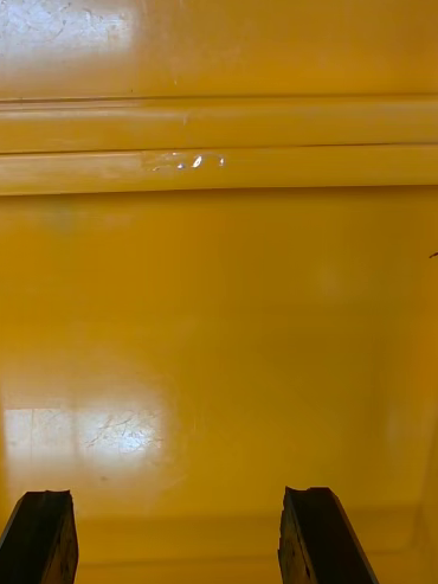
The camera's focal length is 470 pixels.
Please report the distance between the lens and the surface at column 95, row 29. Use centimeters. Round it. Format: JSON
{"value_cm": 21}

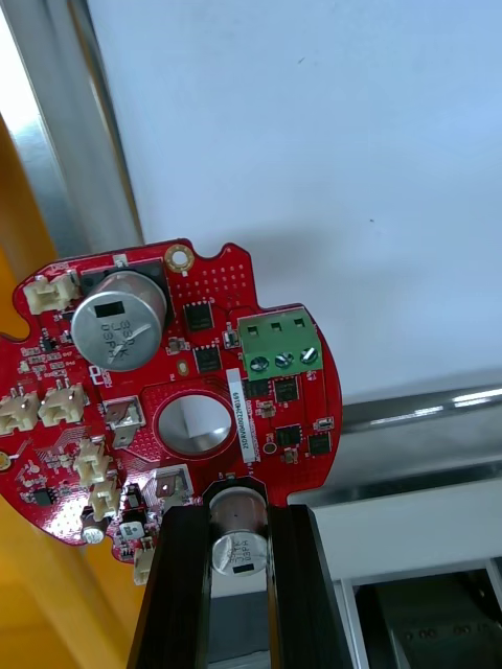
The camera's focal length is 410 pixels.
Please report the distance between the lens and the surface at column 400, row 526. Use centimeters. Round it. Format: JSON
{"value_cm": 22}

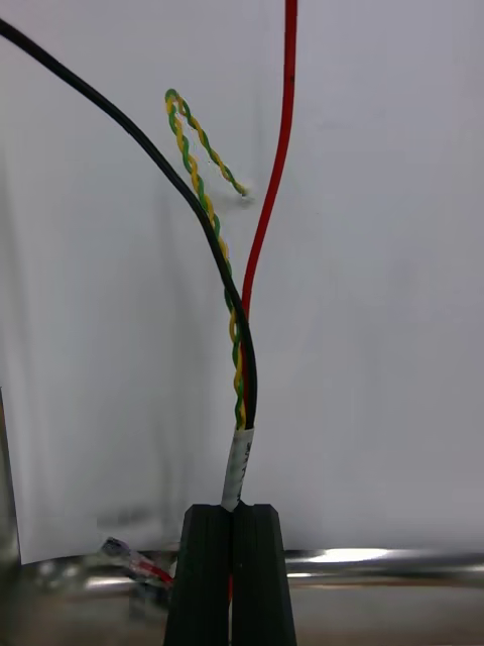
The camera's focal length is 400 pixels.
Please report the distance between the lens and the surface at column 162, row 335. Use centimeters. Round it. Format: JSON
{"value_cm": 14}

